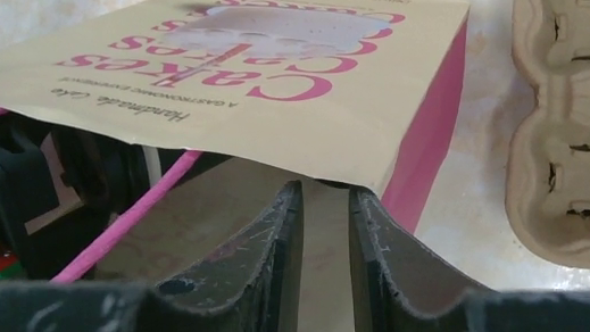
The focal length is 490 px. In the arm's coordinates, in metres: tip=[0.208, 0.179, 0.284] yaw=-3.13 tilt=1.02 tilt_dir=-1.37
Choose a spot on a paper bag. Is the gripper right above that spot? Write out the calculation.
Paper bag: at (240, 67)
Where the gripper would land: (426, 184)
Error right in the image ≈ -0.053 m
Error up in the image ≈ 0.050 m
Image right, in the arm's axes = (cos(yaw), sin(yaw)) = (cos(-3.13), sin(-3.13)) = (-1.000, -0.012)
Image up, in the arm's axes = (-sin(yaw), cos(yaw)) = (0.012, -1.000)
Move = error right × image right + error up × image up = -0.053 × (-1.000, -0.012) + 0.050 × (0.012, -1.000) = (0.054, -0.049) m
New position = tip + move = (0.208, 0.179) + (0.054, -0.049) = (0.262, 0.130) m
Distance to move = √(0.054² + (-0.049)²) = 0.073 m
Lined up (within 0.02 m)? 0.073 ≥ 0.02, so no
